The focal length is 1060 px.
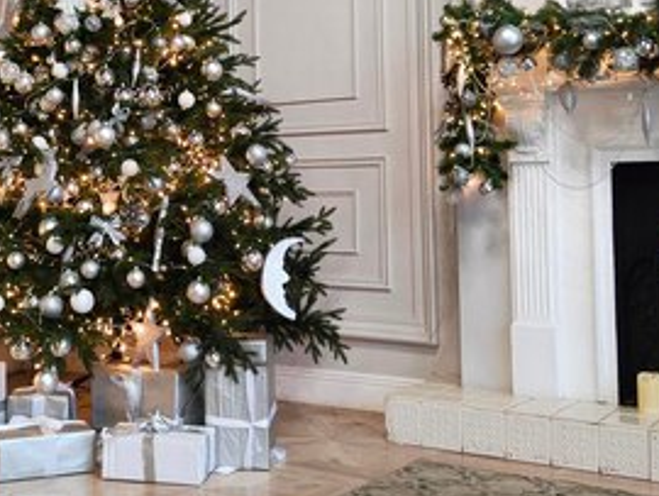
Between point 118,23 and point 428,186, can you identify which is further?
point 428,186

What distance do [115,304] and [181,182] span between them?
46 centimetres

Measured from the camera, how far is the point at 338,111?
14.6ft

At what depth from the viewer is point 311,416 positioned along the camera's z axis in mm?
4287

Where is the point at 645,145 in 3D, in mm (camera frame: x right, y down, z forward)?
(1041, -352, 3717)

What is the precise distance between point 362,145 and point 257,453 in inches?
58.9

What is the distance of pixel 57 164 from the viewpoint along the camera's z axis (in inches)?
139

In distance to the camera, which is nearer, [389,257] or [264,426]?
[264,426]

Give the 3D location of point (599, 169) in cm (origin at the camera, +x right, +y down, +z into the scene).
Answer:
(91, -28, 380)

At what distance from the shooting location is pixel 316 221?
3.98 metres

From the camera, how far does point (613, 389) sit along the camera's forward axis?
151 inches

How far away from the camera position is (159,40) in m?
3.53

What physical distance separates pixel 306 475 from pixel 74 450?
28.6 inches

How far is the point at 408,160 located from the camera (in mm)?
4315

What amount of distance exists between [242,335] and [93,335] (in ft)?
1.60

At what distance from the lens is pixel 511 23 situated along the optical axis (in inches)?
144

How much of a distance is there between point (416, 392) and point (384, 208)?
2.65ft

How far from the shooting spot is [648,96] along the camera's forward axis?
3691mm

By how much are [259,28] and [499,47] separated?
133 cm

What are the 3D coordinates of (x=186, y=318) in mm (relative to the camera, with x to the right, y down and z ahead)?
(-466, 230, 3453)

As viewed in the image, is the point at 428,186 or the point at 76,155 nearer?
the point at 76,155
